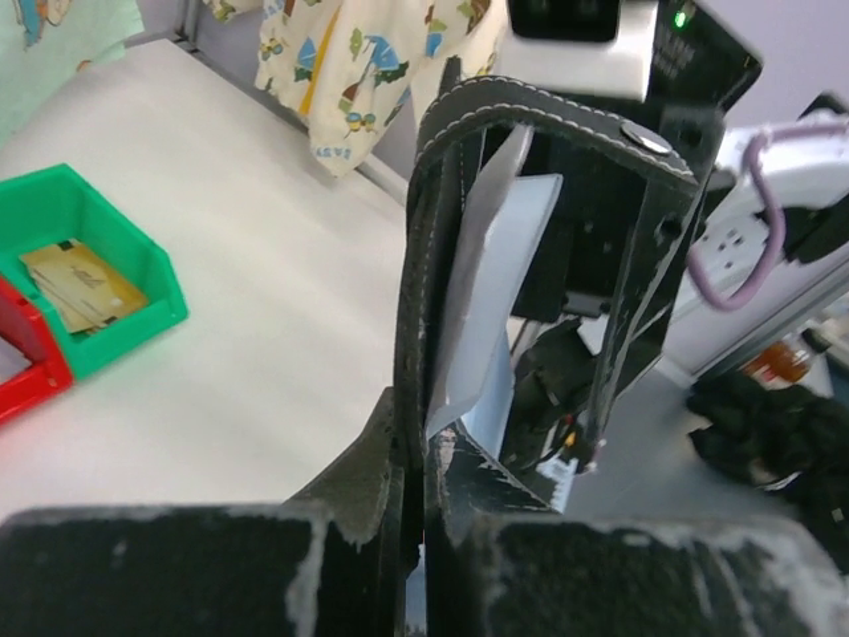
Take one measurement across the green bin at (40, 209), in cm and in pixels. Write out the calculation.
Real size ≈ 18.2 cm
Opposite edges: (5, 181), (144, 341)
Size in pixels = √((144 − 5)² + (341 − 181)²) = 212 px
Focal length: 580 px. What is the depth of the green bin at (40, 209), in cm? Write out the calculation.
Depth = focal length × real size / size in pixels = 580 × 18.2 / 212 = 49.8 cm
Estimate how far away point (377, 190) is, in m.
0.87
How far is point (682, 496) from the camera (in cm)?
73.8
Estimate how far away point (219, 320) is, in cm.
60.0
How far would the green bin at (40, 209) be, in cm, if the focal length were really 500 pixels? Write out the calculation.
Depth = focal length × real size / size in pixels = 500 × 18.2 / 212 = 42.9 cm
